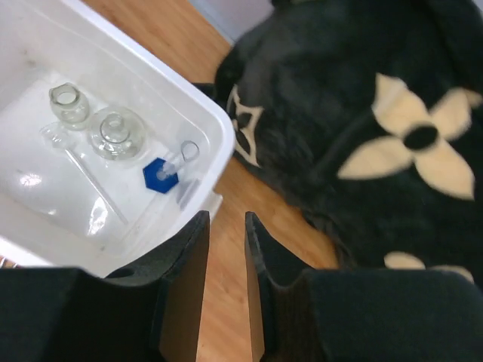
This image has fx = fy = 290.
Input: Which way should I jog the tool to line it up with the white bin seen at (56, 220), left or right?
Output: Left for the white bin seen at (56, 220).
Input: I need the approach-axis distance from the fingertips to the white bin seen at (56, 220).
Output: 13.9 cm in the pointing direction.
